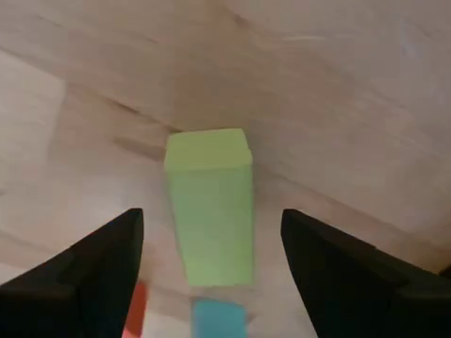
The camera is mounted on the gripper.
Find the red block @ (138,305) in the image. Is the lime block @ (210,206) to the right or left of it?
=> Right
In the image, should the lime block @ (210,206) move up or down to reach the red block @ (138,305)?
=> Down
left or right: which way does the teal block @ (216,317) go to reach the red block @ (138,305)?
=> Left
